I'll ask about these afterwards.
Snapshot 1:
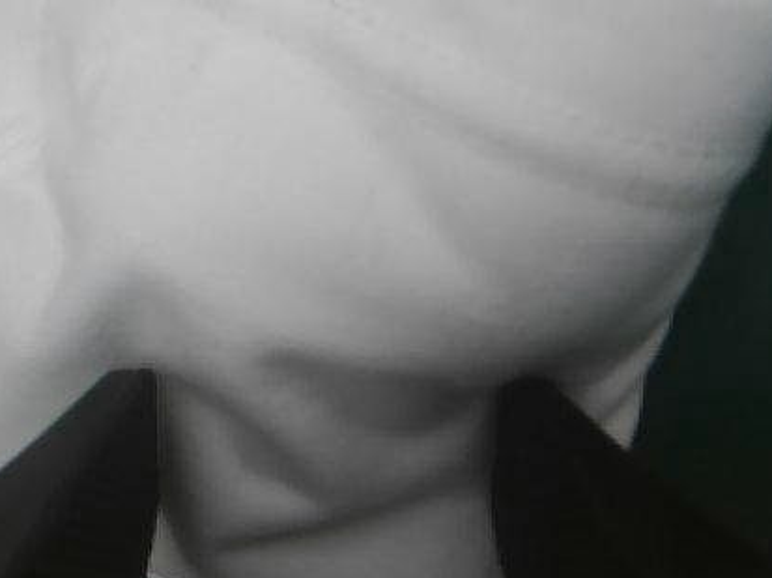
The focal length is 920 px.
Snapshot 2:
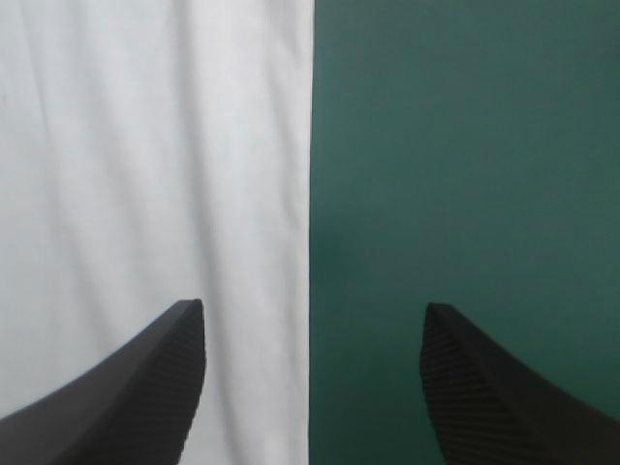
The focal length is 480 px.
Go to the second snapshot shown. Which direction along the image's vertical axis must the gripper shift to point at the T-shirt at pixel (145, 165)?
up

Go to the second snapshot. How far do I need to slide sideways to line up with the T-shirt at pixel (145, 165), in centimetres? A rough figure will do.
8 left

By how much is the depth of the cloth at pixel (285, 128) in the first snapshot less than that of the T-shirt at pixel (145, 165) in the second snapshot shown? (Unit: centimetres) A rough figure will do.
11

